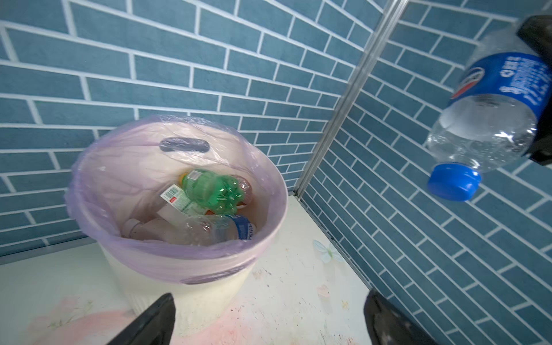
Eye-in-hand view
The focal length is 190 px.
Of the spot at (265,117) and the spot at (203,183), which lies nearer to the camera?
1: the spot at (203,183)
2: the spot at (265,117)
1: the spot at (203,183)
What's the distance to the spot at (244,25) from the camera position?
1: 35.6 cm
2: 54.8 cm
1: 35.6 cm
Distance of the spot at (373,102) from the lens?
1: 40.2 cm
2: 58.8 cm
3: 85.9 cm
2: 58.8 cm
